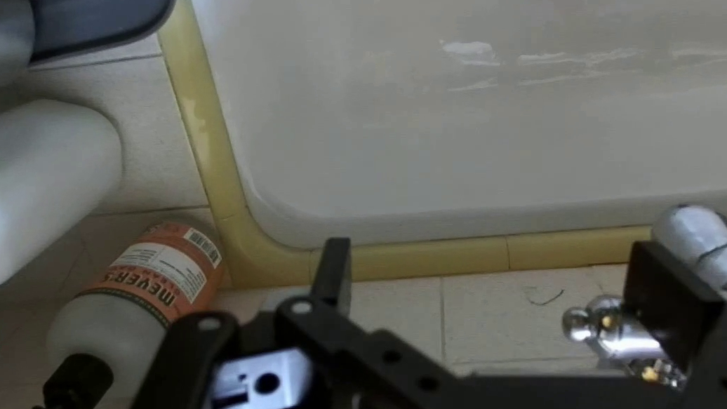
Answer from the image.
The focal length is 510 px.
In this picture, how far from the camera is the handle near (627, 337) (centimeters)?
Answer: Along the camera's viewing axis, the handle near (627, 337) is 16.0 cm out.
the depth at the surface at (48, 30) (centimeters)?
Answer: The z-distance from the camera to the surface at (48, 30) is 29.0 cm.
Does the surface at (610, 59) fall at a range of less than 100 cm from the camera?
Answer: Yes.
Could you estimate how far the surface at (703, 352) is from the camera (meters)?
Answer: Seen from the camera, the surface at (703, 352) lies at a depth of 0.090 m.
